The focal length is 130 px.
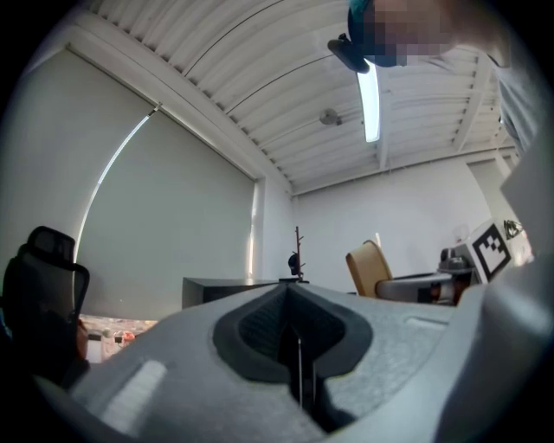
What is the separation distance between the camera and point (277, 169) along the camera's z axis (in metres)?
2.257

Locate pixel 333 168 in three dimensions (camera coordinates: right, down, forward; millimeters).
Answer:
(997, -993, 2261)

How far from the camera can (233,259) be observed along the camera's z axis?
4.727ft

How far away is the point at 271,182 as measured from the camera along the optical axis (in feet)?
7.174

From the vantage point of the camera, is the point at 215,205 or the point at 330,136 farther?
the point at 330,136

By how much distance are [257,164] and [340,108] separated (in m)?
1.388

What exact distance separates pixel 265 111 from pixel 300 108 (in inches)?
17.27

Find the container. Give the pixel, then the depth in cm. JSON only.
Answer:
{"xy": [366, 268], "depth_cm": 18.1}

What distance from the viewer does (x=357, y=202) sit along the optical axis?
7.134 ft

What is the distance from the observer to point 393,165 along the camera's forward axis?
182.7cm

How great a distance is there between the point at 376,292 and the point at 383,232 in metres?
2.268

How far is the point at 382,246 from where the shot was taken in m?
1.772

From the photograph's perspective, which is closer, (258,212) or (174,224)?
(174,224)

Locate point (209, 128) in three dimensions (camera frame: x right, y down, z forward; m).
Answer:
(-0.833, -1.076, 1.214)

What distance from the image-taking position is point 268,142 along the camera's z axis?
175.7cm

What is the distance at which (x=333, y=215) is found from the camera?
2328 millimetres

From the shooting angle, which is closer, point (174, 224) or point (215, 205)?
point (174, 224)

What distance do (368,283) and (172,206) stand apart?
135.9 centimetres
